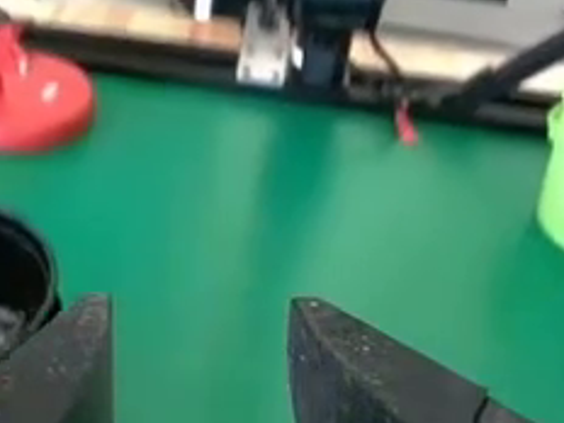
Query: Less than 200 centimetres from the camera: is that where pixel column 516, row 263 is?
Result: Yep
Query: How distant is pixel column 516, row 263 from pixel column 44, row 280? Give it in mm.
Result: Approx. 395 millimetres
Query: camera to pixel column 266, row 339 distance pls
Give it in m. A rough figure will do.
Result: Approx. 0.56 metres
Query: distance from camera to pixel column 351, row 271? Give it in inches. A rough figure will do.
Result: Approx. 25 inches
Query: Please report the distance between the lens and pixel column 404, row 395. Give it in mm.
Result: Approx. 80 millimetres
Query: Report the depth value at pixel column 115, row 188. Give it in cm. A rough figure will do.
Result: Approx. 66 centimetres
